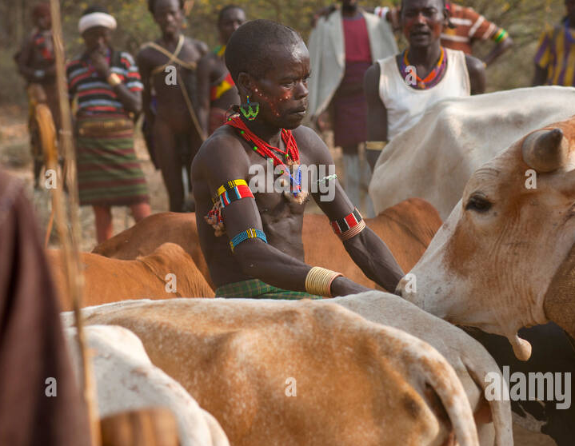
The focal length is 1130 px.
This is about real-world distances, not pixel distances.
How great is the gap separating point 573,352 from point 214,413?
1.90m

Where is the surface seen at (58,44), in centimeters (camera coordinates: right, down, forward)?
(-32, -25, 158)

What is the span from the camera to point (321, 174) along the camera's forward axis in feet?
13.8

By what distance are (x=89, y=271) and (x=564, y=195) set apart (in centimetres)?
194

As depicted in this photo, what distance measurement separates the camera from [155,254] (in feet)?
15.2

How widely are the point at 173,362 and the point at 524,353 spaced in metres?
1.26

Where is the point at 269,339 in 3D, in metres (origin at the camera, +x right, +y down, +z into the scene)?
(-0.04, 0.29, 2.82)

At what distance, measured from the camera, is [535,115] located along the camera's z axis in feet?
18.4

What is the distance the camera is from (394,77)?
289 inches

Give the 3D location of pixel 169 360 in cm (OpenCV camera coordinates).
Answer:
(-29, 34, 280)

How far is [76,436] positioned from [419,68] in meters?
6.23

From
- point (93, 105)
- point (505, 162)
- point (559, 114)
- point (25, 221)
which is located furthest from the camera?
point (93, 105)

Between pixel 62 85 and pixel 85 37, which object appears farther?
pixel 85 37

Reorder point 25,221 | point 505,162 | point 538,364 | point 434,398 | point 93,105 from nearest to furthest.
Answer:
point 25,221
point 434,398
point 505,162
point 538,364
point 93,105

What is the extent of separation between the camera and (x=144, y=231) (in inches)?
203

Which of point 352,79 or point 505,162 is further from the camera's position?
point 352,79

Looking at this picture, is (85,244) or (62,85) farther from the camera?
(85,244)

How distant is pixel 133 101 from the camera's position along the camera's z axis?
937cm

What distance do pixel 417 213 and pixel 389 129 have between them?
2090 mm

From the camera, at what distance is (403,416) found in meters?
2.69

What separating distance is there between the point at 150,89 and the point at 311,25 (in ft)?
17.2

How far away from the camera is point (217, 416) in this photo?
8.78 ft

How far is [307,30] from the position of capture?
14988 mm
